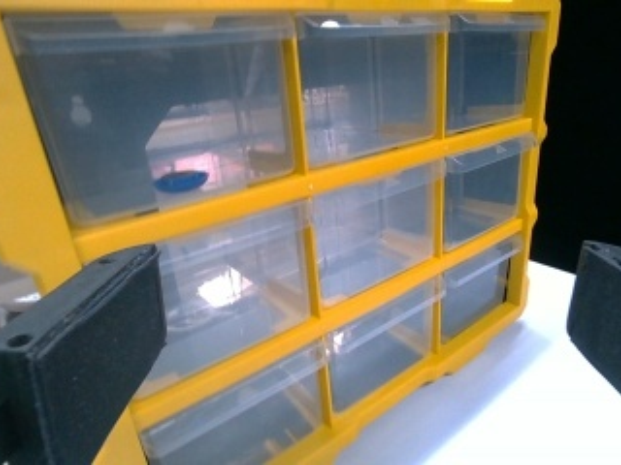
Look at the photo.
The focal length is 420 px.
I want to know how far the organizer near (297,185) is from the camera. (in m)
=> About 0.223 meters.
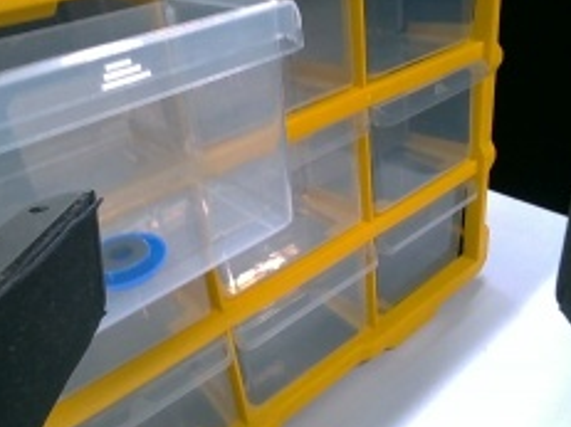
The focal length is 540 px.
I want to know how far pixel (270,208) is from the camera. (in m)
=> About 0.189 meters.
